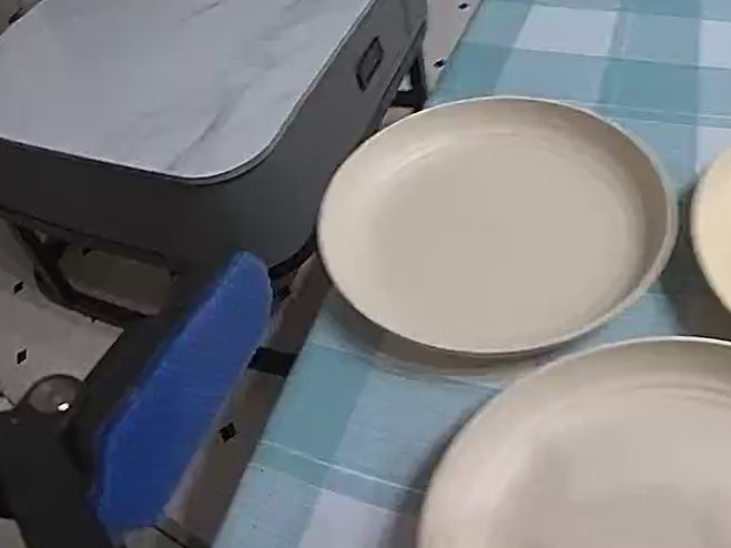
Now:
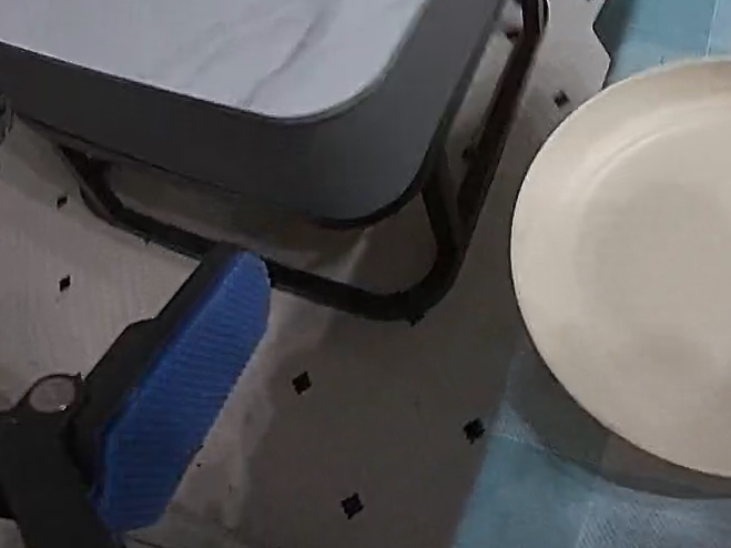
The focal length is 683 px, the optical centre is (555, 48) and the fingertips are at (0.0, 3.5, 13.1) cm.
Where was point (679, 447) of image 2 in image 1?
[429, 339]
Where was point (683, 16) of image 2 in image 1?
[475, 80]
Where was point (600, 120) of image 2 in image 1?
[387, 146]
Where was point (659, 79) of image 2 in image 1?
[435, 116]
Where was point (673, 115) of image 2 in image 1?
[445, 140]
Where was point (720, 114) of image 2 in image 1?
[485, 139]
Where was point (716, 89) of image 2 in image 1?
[479, 121]
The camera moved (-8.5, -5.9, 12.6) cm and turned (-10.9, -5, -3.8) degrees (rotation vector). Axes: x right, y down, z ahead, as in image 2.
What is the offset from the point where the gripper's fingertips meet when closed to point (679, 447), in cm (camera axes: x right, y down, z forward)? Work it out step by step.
Match in image 1: (429, 339)
Lens distortion: too large to triangulate
Estimated depth ≈ 20.0 cm
Right of the camera ≈ 4.2 cm
Down from the camera ≈ 13.5 cm
Offset = (right, down, depth) − fingertips = (4.2, 13.5, 20.0) − (0.0, 3.5, 13.1) = (4.2, 10.0, 6.9) cm
Is that point where the fingertips would close? no
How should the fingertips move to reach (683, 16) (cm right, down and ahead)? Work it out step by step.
Match in image 1: (475, 80)
Lens distortion: small
Without the rotation = (475, 80) rotated by (10.9, 5, 3.8) degrees = (537, -54)
Disparity in x = 537 − 683 = -146 px
Pixels from centre = 537 − 555 = -18 px
Depth = (focal length × move right − pixels from centre × move ahead) / disparity = (683 × (-8.5) − (-18) × 12.6) / (-146) = (-5805.5 − (-226.8)) / (-146) = -5578.7 / (-146) = 38.2 cm
Right of the camera ≈ 7.3 cm
Down from the camera ≈ -1.9 cm
Offset = (right, down, depth) − fingertips = (7.3, -1.9, 38.2) − (0.0, 3.5, 13.1) = (7.3, -5.4, 25.1) cm
Is that point where the fingertips would close? no
